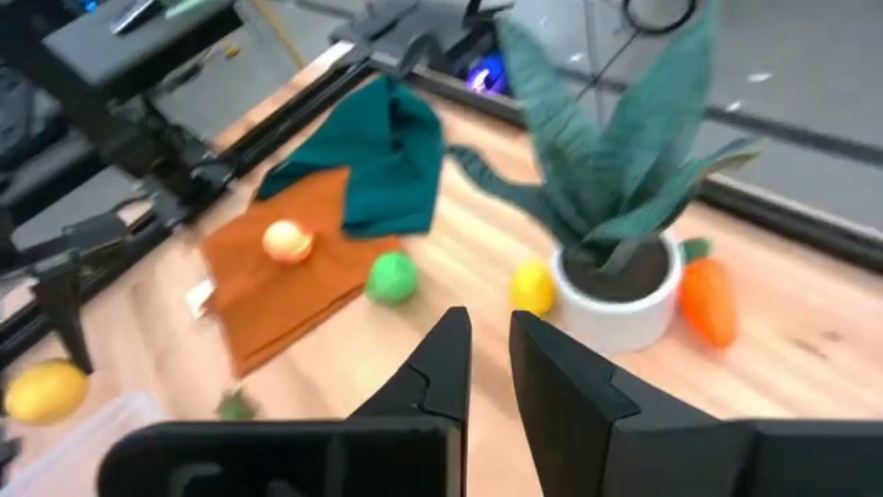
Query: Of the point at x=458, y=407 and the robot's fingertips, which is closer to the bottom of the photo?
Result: The point at x=458, y=407.
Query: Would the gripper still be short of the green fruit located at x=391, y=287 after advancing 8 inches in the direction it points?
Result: Yes.
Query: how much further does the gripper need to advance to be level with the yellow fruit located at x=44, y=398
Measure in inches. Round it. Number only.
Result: 6
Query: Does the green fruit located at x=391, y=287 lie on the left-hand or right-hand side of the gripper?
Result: left
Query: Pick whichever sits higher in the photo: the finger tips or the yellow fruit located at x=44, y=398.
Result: The finger tips.
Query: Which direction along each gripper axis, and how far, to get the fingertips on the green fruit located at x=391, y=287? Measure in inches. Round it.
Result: 2 left, 5 down, 12 forward
